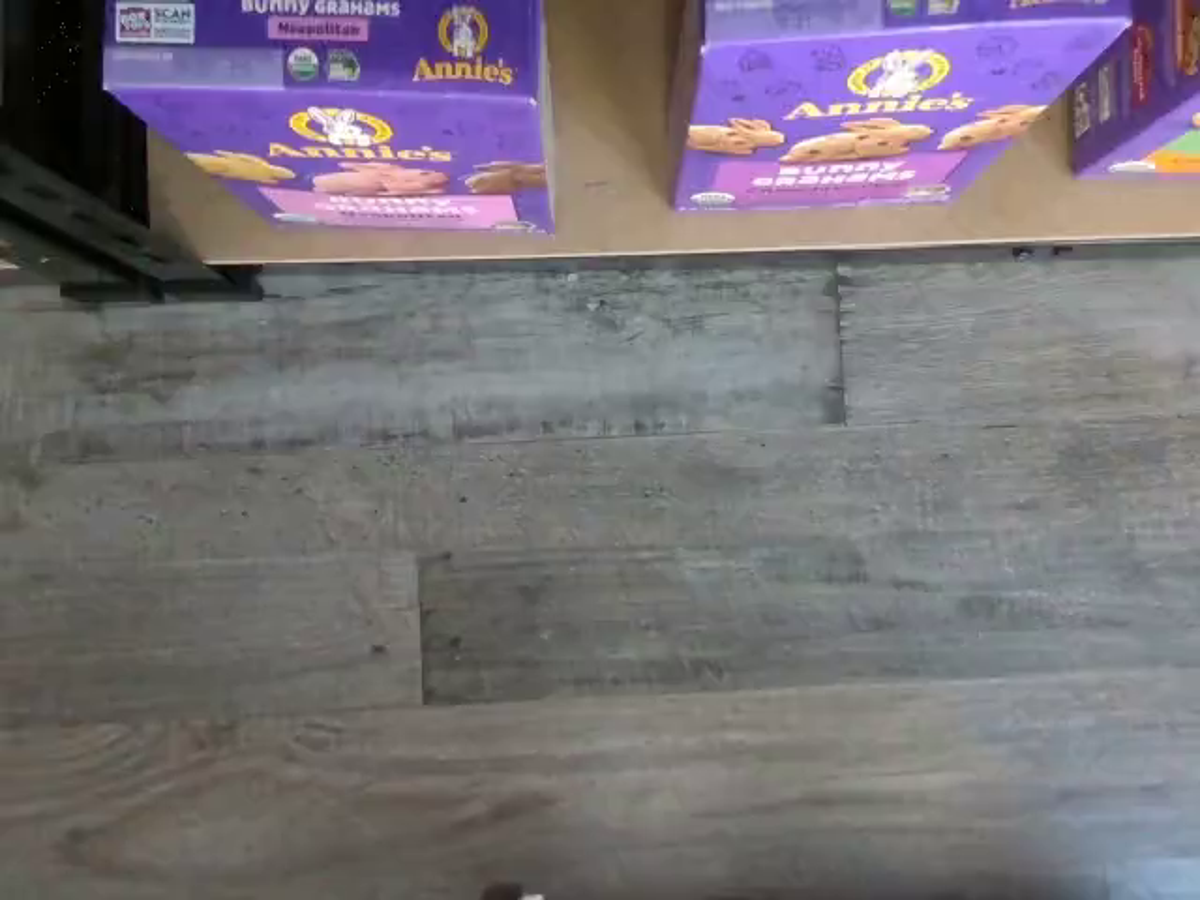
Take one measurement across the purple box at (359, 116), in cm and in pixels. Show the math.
Physical size ≈ 13.7 cm
Edges: (141, 116), (548, 116)
Apparent size = 548 − 141 = 407 px
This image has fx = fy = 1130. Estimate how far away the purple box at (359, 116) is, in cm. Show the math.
Distance from the camera = focal length × physical size ÷ apparent size = 1130 × 13.7 ÷ 407 = 38.0 cm
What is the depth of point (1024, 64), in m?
0.392
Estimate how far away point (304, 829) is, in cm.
61.6
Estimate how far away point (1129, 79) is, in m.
0.499
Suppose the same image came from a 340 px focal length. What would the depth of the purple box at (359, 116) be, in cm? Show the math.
Distance from the camera = focal length × physical size ÷ apparent size = 340 × 13.7 ÷ 407 = 11.4 cm
